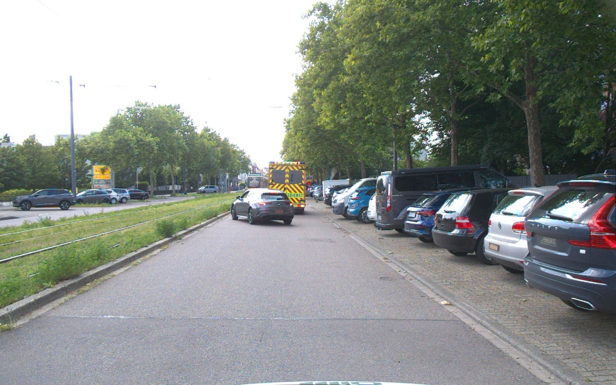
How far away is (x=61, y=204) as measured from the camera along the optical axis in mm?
39683

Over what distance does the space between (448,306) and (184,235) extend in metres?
9.70

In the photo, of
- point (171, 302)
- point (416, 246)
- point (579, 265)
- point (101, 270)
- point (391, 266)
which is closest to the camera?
point (579, 265)

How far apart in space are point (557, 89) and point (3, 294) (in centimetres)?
1526

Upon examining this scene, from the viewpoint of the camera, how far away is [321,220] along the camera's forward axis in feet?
82.4

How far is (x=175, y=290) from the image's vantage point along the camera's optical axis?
7.73 metres

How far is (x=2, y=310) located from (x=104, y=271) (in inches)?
109

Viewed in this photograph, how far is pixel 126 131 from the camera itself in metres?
58.6

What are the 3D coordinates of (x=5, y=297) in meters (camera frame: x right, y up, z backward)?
(-3.77, -1.27, -6.36)

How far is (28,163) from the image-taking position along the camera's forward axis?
5322cm

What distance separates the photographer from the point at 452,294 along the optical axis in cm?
764

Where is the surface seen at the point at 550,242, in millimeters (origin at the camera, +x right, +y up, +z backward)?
(2632, -561, -5743)

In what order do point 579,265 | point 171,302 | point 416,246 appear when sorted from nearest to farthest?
point 579,265, point 171,302, point 416,246

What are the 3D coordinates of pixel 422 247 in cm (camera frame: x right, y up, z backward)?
(281, -143, -1334)

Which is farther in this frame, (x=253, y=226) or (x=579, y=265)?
(x=253, y=226)

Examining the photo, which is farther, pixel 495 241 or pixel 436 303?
pixel 495 241

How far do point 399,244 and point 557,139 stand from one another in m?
18.7

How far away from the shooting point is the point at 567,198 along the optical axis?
19.6ft

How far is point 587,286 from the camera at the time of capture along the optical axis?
5.02m

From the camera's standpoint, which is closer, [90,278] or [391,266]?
[90,278]

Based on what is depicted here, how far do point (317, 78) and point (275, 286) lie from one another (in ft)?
48.2

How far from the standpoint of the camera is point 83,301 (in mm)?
6870

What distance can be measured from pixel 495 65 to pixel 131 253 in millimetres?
10524
